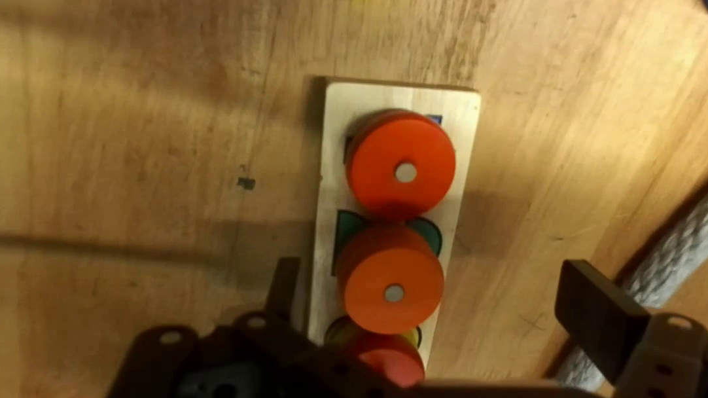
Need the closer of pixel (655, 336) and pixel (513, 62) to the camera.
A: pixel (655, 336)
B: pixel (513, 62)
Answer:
A
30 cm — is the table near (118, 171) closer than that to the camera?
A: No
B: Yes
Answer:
B
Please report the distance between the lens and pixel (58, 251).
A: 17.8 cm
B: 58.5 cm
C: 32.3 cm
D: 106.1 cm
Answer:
A
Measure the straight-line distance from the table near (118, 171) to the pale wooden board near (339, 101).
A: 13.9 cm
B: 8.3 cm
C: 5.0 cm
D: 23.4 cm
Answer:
B
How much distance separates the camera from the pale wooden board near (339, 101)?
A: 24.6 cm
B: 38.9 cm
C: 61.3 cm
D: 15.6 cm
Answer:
D
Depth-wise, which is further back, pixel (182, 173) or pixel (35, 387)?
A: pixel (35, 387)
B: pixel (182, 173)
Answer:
A
